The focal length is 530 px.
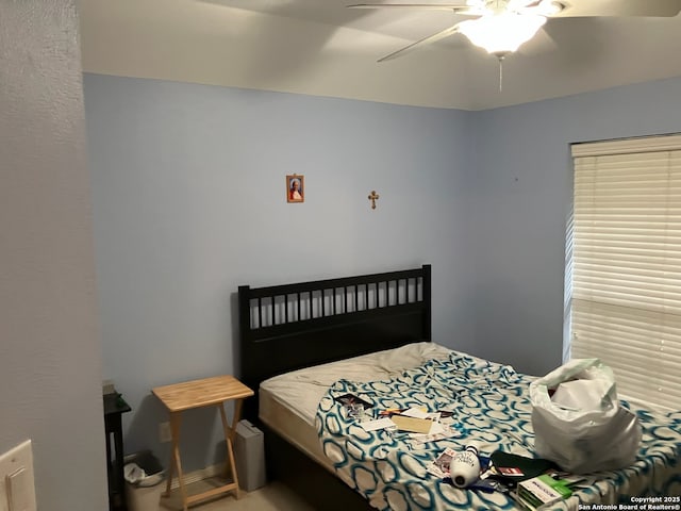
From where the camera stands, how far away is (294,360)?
3.62m

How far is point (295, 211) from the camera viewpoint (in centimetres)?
365

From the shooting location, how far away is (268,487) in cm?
326

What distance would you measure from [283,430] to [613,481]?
5.72 ft

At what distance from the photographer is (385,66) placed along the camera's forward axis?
364cm

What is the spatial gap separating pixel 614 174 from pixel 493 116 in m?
1.12

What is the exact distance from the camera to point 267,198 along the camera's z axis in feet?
11.6

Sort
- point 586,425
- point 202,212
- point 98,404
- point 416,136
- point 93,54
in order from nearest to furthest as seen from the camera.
point 98,404 → point 586,425 → point 93,54 → point 202,212 → point 416,136

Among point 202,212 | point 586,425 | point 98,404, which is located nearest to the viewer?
point 98,404

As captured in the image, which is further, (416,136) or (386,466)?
(416,136)

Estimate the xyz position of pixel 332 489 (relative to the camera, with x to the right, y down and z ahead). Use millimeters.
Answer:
(-41, 1195, 2719)

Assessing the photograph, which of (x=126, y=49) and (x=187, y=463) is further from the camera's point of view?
(x=187, y=463)

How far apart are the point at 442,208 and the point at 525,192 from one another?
0.67 m

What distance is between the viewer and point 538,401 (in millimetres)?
2373

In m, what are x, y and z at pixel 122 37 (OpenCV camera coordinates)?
(-1.11, -1.11, 2.72)

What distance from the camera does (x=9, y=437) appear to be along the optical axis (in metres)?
0.74

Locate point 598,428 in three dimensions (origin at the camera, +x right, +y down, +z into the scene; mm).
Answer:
(1049, 703, 2160)

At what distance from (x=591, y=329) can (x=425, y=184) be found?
1.67 metres

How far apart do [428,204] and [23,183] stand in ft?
12.5

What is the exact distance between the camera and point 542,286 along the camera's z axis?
13.6ft

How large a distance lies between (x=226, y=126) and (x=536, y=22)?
1.98 m

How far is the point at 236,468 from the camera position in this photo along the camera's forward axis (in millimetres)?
3312
